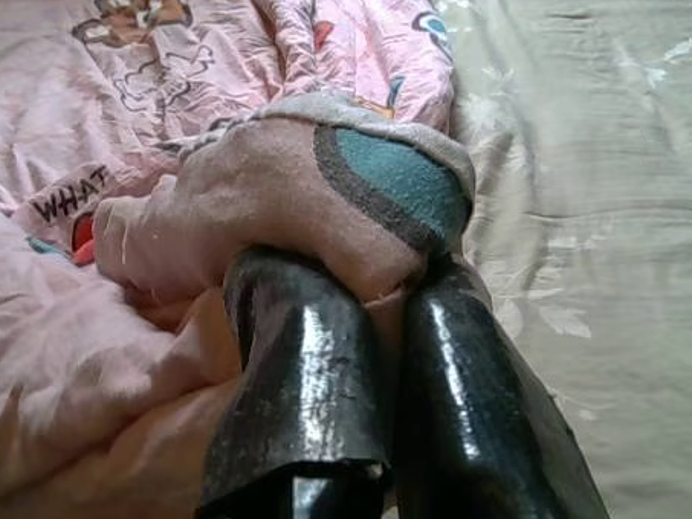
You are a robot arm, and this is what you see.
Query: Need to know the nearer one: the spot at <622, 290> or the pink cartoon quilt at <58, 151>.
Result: spot at <622, 290>
